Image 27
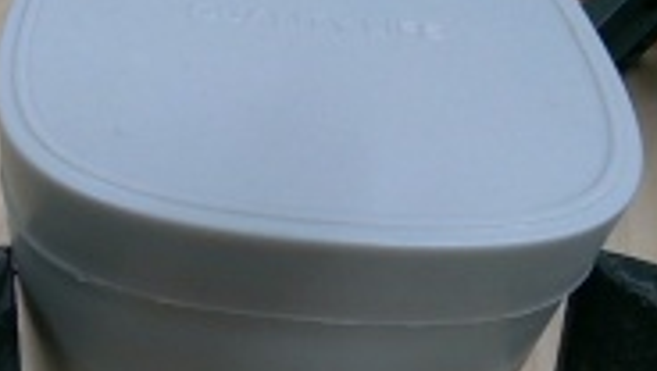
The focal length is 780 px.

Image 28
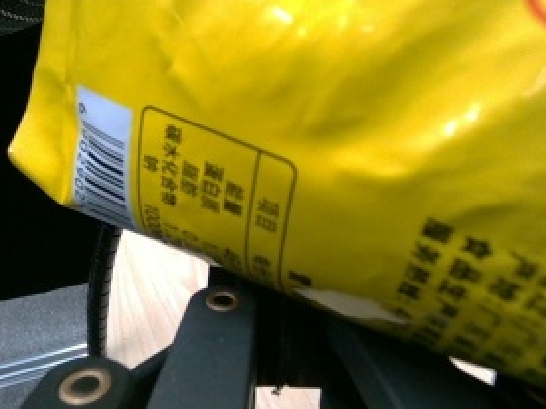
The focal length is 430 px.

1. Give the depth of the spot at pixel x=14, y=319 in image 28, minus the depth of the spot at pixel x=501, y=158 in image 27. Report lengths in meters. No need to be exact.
1.18
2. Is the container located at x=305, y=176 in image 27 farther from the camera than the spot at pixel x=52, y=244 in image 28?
No
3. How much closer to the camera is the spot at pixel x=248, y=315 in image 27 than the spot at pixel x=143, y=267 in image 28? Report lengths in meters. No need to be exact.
0.27
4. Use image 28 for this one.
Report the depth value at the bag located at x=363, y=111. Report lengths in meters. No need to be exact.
0.05
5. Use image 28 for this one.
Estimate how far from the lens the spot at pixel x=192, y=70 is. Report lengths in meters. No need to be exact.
0.06
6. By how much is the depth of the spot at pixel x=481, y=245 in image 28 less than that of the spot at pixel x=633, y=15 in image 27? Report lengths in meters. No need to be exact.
0.14
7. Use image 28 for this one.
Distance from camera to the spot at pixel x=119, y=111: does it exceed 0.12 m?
No
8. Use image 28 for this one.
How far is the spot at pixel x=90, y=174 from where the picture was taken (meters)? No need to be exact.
0.07
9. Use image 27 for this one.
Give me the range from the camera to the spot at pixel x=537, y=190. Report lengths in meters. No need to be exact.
0.09
